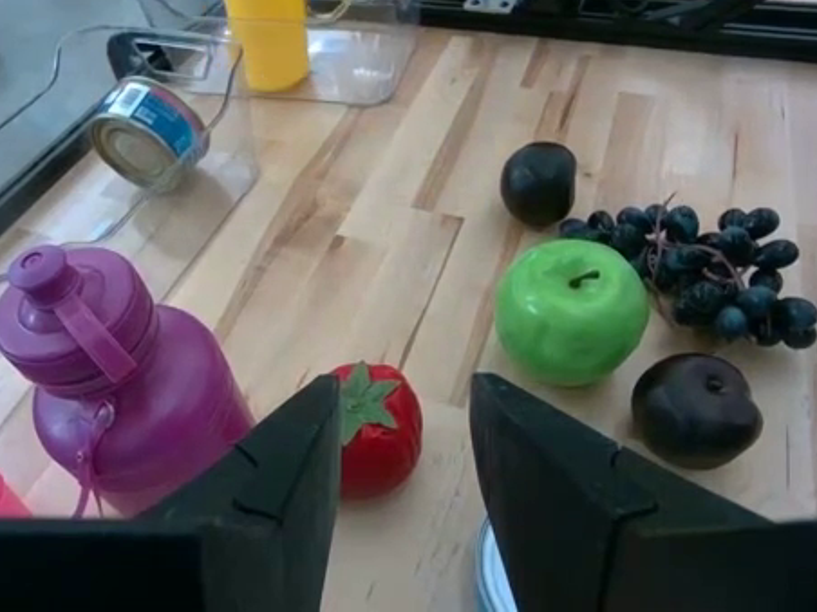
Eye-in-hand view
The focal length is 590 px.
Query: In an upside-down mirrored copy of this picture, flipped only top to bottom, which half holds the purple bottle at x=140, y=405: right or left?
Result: left
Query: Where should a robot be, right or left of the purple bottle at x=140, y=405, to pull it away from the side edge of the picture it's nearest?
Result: right
